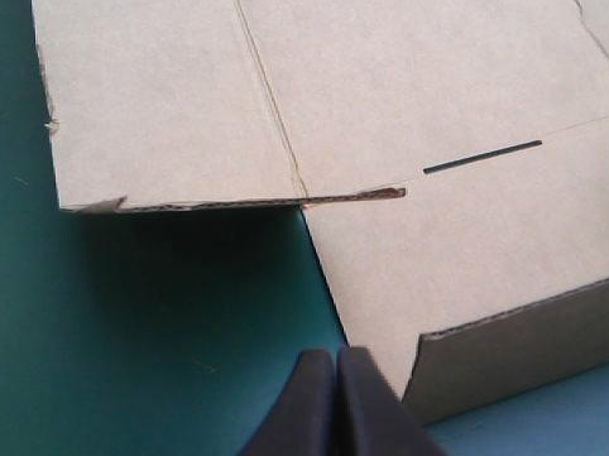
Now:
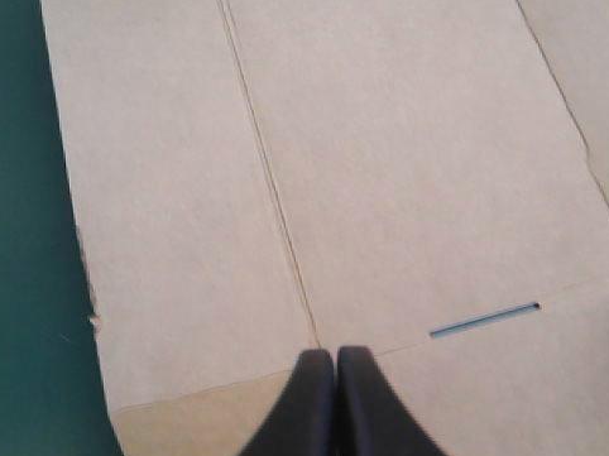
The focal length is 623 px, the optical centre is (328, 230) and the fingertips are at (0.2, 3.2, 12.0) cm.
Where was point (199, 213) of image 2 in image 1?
[172, 54]
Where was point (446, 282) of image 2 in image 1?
[440, 124]
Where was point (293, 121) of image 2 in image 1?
out of view
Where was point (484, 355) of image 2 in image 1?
[484, 187]
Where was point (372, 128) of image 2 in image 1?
out of view
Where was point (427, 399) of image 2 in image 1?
[422, 227]
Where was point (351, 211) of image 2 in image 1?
[336, 65]
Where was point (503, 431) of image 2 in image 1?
[508, 254]
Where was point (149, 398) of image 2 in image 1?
[109, 200]
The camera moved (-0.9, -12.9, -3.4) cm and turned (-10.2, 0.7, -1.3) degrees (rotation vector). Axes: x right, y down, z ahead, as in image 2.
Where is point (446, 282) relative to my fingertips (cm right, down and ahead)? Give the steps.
Same point in image 1: (440, 124)
Lens distortion: small
Corrected for the turn = (440, 124) rotated by (10.2, -0.7, 1.3) degrees = (441, 8)
Parallax in y = 8 - 282 = -274 px
Pixels from centre = 8 - 230 = -222 px
Depth = (focal length · move down - pixels from centre · move ahead) / parallax = (623 · (-12.9) - (-222) · (-3.4)) / (-274) = (-8036.7 - 754.8) / (-274) = -8791.5 / (-274) = 32.1 cm
Right of the camera = (x - centre x) · depth / focal length = (446 - 328) · 32.1 / 623 = 6.1 cm
Down from the camera = (y - centre y) · depth / focal length = (282 - 230) · 32.1 / 623 = 2.7 cm
From the fingertips = (right, down, depth) - fingertips = (6.1, 2.7, 32.1) - (0.2, 3.2, 12.0) = (5.9, -0.5, 20.1) cm
Would closing now pinch that exact spot? no
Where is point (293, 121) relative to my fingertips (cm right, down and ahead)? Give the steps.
Same point in image 1: out of view, so can't triangulate
Depth ≈ 34.1 cm
Right of the camera = (x - centre x) · depth / focal length = (293 - 328) · 34.1 / 623 = -1.9 cm
Down from the camera = (y - centre y) · depth / focal length = (121 - 230) · 34.1 / 623 = -6.0 cm
From the fingertips = (right, down, depth) - fingertips = (-1.9, -6.0, 34.1) - (0.2, 3.2, 12.0) = (-2.1, -9.2, 22.1) cm
Would closing now pinch that exact spot? no
